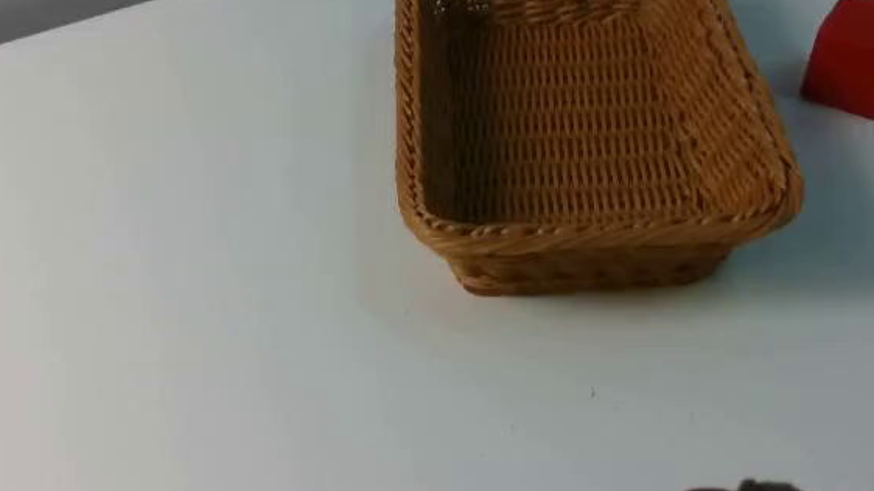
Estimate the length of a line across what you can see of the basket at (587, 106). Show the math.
True size ≈ 20.2 cm
Edge pixels: (396, 121), (770, 95)
Size in pixels = sqrt((770 - 396)^2 + (121 - 95)^2) = 375 px
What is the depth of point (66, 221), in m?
0.598
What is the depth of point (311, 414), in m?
0.483
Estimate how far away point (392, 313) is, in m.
0.522
